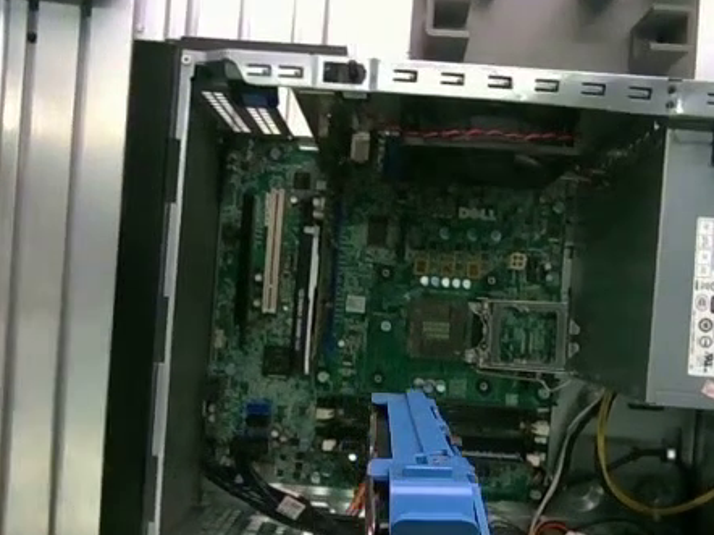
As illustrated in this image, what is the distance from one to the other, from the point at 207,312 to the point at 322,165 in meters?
0.130

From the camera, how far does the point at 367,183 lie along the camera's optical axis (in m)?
0.459

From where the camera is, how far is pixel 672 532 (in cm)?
41.8

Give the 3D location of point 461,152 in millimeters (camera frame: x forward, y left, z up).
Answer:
(332, -54, 59)

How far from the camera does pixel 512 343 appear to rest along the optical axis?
44.6 centimetres

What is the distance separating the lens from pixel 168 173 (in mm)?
310

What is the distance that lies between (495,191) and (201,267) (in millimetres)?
208

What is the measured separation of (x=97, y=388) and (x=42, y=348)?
0.169 feet

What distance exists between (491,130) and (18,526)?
44.2 centimetres

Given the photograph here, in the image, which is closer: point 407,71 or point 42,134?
point 407,71

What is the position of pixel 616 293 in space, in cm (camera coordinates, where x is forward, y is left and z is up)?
(36.0, -14.8, -1.5)

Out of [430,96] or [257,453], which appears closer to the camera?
[430,96]

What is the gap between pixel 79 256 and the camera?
0.485m

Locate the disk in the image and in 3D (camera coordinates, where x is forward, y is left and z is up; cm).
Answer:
(424,513), at (12.4, -1.3, -4.9)

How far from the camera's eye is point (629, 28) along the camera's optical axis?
47.0 centimetres

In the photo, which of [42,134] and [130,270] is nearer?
[130,270]

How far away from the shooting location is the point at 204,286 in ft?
1.407

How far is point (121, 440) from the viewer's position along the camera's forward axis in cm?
29.9
